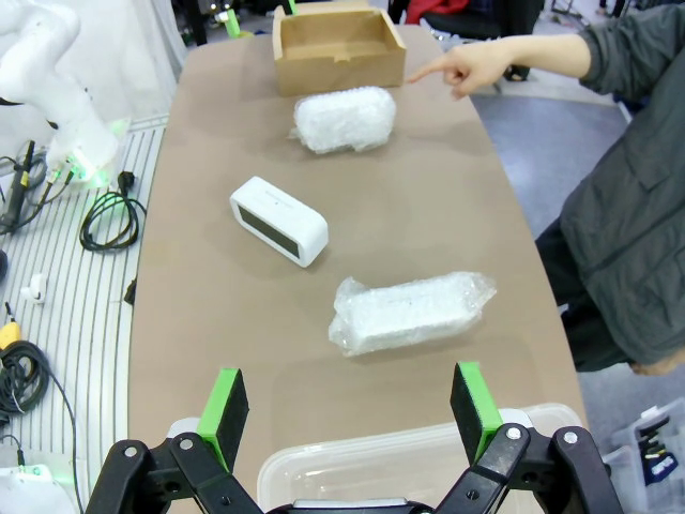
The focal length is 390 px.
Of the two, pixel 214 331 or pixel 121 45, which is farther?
pixel 121 45

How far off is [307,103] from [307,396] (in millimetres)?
428

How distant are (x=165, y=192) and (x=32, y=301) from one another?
15.14 inches

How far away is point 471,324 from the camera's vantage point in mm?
466

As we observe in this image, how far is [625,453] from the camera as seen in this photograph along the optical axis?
1.04 metres

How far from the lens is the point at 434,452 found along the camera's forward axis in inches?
16.20

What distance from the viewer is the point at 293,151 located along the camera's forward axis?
634 millimetres

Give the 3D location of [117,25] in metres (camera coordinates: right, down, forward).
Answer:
(-1.038, -1.101, 1.334)

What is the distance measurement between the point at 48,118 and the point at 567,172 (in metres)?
2.20

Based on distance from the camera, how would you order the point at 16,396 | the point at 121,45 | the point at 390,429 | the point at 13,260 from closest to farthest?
the point at 390,429 → the point at 16,396 → the point at 13,260 → the point at 121,45

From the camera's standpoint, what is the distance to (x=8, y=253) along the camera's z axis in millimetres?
703

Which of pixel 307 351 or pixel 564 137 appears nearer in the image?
pixel 307 351

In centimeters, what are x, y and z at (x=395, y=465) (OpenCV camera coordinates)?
(6.1, 23.3, 41.1)

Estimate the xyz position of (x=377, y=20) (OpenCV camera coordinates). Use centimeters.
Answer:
(7.6, -54.1, 74.8)

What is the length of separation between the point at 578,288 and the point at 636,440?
37.28 inches

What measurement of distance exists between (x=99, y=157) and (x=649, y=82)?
1116 millimetres

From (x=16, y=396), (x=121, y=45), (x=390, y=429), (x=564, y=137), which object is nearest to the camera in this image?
(x=390, y=429)

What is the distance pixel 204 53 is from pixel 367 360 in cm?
79.5

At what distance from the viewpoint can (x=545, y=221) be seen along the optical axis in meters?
1.68

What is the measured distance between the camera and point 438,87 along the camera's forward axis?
2.370 ft

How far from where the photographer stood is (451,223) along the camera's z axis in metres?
0.56

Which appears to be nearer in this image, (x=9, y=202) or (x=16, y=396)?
(x=16, y=396)

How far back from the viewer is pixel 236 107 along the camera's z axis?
0.69 metres
